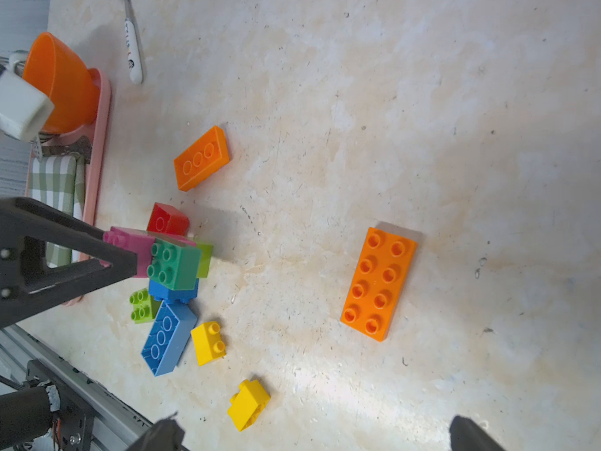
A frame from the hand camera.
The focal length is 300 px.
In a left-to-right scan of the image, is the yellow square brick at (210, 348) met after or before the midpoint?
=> Before.
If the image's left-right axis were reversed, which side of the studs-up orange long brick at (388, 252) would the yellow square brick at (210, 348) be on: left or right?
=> Right.
